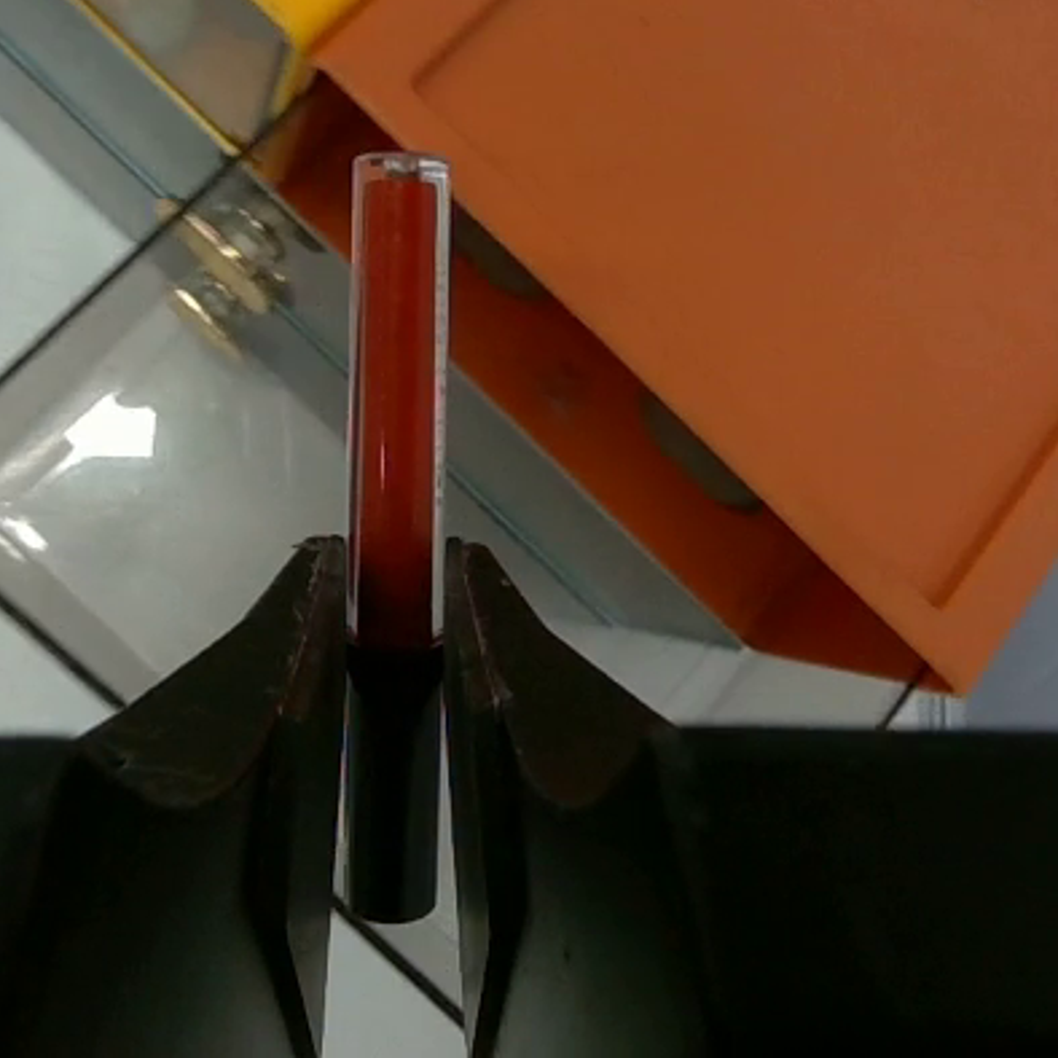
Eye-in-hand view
Quick check: width of the thin red stick?

0.5 inches.

Need depth of the thin red stick from the camera.

5.0 inches.

Give the depth of the drawer box relative to the camera.

7.9 inches.

